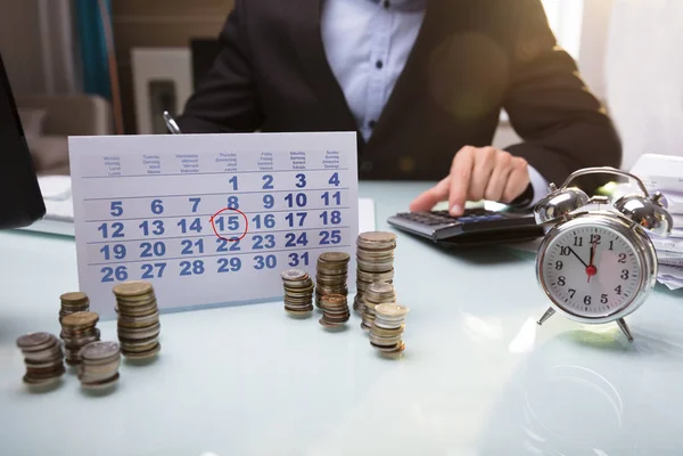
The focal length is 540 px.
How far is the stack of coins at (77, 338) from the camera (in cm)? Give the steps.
Edge pixels: (76, 312), (76, 365)
Physical size ≈ 4.3 cm
Size in pixels = 365 − 312 = 53 px
Distance from the camera = focal length × physical size ÷ size in pixels = 540 × 4.3 ÷ 53 = 43.8 cm
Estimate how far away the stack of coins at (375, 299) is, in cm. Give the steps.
Edge pixels: (395, 290), (361, 326)
Physical size ≈ 4.6 cm
Size in pixels = √((395 − 361)² + (326 − 290)²) = 50 px
Distance from the camera = focal length × physical size ÷ size in pixels = 540 × 4.6 ÷ 50 = 49.7 cm
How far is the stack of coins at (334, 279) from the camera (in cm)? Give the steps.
Edge pixels: (322, 252), (320, 308)
Physical size ≈ 5.6 cm
Size in pixels = √((322 − 320)² + (308 − 252)²) = 56 px
Distance from the camera = focal length × physical size ÷ size in pixels = 540 × 5.6 ÷ 56 = 54.0 cm
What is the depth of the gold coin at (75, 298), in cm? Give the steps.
Edge pixels: (59, 298), (87, 296)
Physical size ≈ 2.5 cm
Size in pixels = √((87 − 59)² + (298 − 296)²) = 28 px
Distance from the camera = focal length × physical size ÷ size in pixels = 540 × 2.5 ÷ 28 = 48.2 cm
